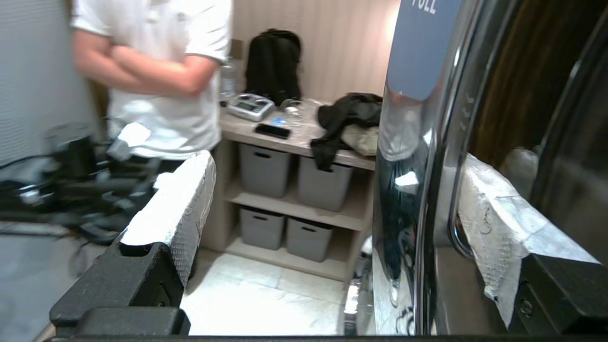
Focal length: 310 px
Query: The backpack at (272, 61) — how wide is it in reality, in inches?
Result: About 8.7 in
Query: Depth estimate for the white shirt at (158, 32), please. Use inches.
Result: About 36.7 in
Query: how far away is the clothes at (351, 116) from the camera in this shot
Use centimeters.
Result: About 121.0 cm
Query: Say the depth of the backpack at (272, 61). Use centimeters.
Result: About 129.8 cm
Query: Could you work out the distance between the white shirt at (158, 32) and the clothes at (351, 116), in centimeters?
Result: About 71.1 cm
